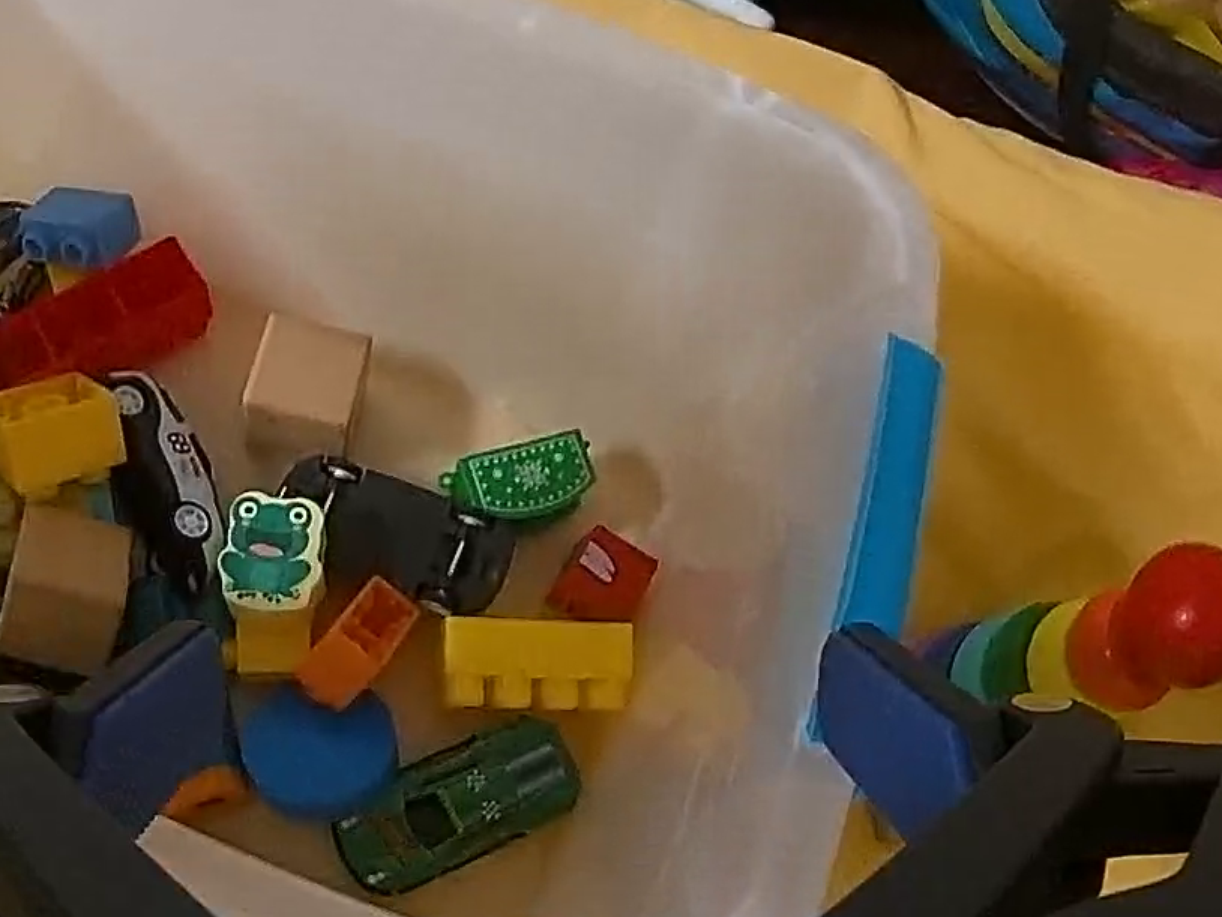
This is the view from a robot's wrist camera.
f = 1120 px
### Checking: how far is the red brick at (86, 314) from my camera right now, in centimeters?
Looks like 28.9 cm.

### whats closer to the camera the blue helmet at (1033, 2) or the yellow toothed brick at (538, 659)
The yellow toothed brick, it seems.

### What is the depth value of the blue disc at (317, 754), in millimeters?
I'd say 245 mm.

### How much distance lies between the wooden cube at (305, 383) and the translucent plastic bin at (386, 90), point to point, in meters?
Roughly 0.083 m in a straight line.

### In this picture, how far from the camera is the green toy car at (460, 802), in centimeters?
24.8 cm from the camera.

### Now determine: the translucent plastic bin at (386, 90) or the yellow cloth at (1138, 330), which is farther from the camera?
That's the yellow cloth.

